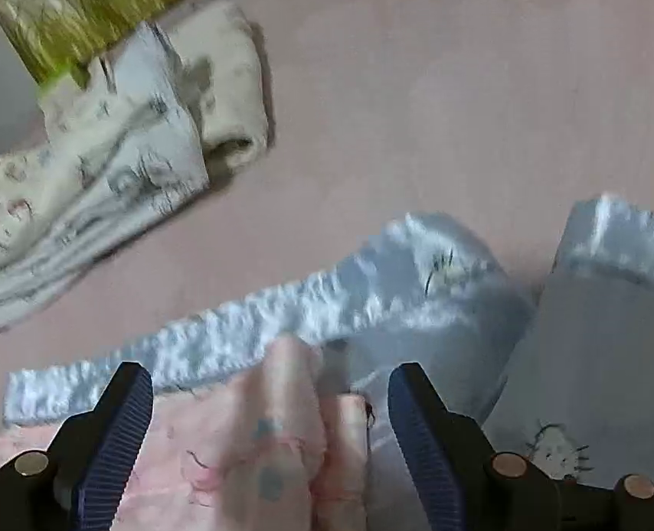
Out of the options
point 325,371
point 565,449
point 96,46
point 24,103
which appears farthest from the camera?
point 24,103

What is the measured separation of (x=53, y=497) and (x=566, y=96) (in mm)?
268

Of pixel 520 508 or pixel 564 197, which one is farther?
pixel 564 197

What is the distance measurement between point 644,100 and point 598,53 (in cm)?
5.3

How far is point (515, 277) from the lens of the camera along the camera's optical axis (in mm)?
174

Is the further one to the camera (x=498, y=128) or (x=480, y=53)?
(x=480, y=53)

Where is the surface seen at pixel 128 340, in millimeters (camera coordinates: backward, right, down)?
(-253, -113, 44)

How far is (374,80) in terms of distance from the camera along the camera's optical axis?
310mm

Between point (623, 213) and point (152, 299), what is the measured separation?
250 millimetres

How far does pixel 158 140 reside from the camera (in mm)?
279

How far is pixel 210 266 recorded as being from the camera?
0.26 metres

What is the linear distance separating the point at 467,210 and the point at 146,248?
0.21 meters

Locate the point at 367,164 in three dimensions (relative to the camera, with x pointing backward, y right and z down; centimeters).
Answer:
(-25.7, 2.3, -5.6)

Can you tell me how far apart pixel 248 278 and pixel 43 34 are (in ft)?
3.22

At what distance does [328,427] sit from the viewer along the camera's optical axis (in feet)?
0.53

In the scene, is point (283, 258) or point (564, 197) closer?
point (564, 197)

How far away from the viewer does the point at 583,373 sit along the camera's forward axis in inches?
5.12

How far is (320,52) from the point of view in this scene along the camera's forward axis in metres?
0.38

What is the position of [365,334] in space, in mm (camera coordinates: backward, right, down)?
(-183, 15, 27)

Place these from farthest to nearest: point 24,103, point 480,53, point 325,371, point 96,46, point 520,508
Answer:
point 24,103 > point 96,46 > point 480,53 > point 325,371 > point 520,508

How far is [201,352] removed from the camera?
216 millimetres

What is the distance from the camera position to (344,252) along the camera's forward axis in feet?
0.73

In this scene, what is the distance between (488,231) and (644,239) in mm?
68
